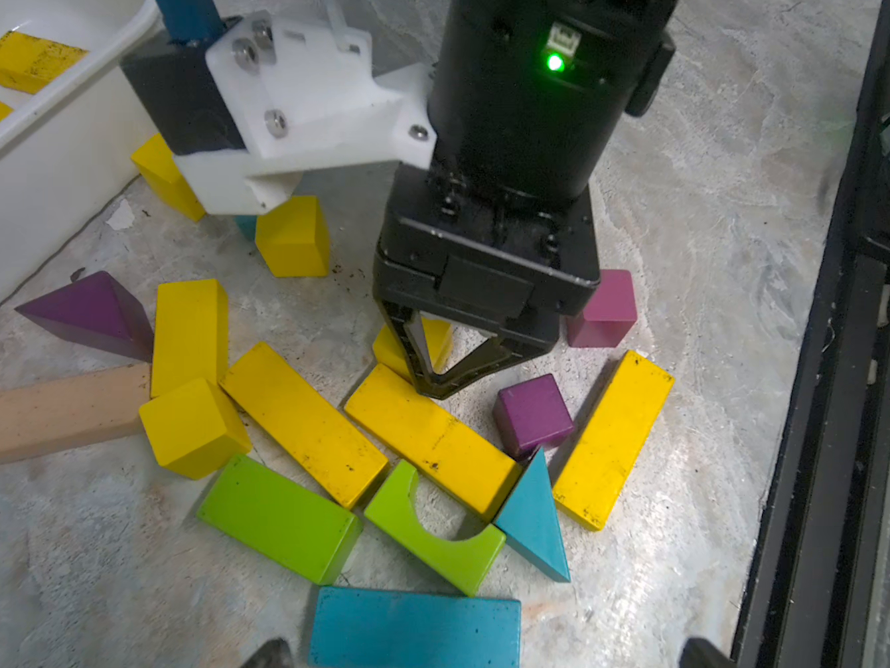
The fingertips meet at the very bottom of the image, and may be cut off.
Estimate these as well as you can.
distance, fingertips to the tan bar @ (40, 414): 0.241 metres
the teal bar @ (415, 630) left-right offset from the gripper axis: Left by 0.030 metres
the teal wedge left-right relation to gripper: Right
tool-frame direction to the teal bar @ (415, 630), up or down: Down
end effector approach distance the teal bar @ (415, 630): 0.069 metres
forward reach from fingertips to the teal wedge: 0.091 metres
